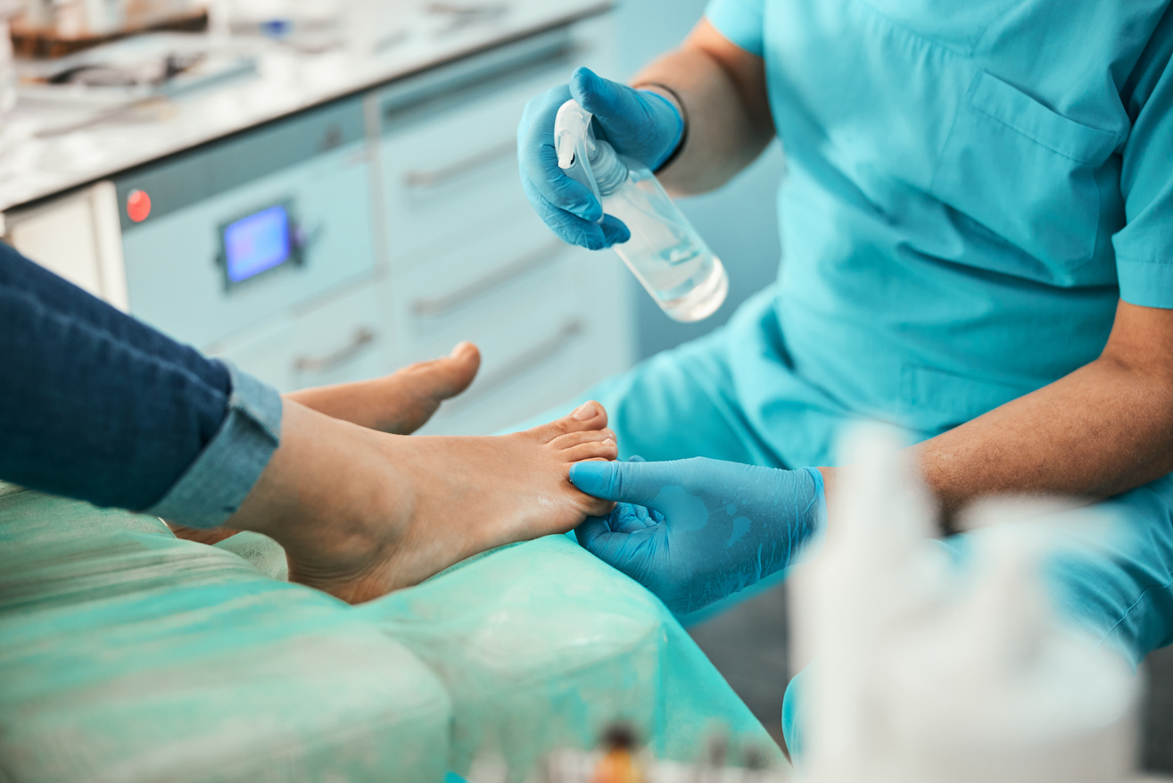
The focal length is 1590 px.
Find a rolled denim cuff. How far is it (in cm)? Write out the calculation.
Position in the image: (227, 457)
Edges: (185, 524), (271, 387)
Apparent span = sqrt((271 - 185)^2 + (524 - 387)^2) = 162 px
Actual span: about 9.8 cm
Depth = focal length * actual span / apparent span = 1590 * 9.8 / 162 = 96.2 cm
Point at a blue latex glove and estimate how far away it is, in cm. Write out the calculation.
Position in the image: (699, 524)
Edges: (575, 530), (821, 524)
Apparent span = sqrt((821 - 575)^2 + (530 - 524)^2) = 246 px
Actual span: about 17.4 cm
Depth = focal length * actual span / apparent span = 1590 * 17.4 / 246 = 112.5 cm
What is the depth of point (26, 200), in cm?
142.7
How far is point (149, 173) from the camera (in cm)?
153.9
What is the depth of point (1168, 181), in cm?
115.0
